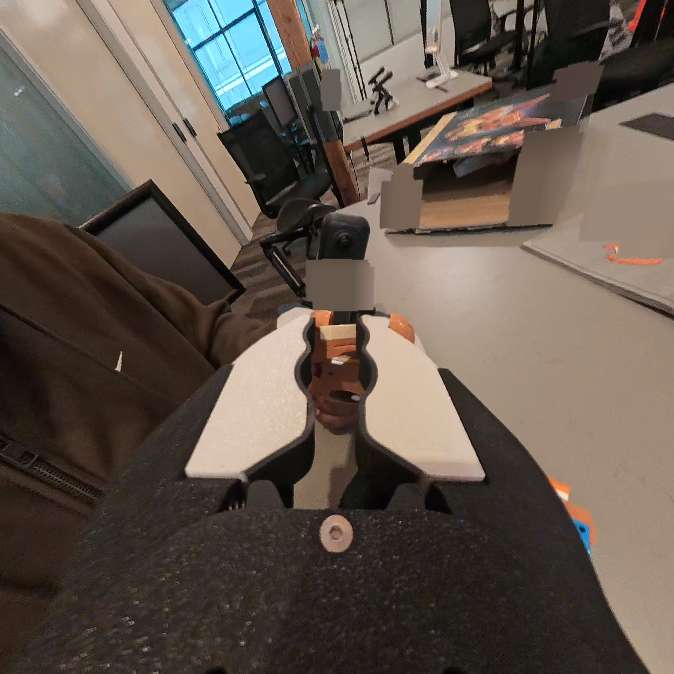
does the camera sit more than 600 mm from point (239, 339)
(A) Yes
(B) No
(B) No
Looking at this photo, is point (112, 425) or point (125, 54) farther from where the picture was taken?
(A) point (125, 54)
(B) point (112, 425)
(A) point (125, 54)
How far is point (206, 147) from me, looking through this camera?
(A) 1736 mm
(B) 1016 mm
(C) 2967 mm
(C) 2967 mm
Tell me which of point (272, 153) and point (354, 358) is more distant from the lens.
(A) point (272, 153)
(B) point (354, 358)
(A) point (272, 153)
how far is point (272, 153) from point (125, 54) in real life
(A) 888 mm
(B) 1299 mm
(B) 1299 mm
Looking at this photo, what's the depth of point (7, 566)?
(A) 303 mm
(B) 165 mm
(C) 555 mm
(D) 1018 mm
(B) 165 mm
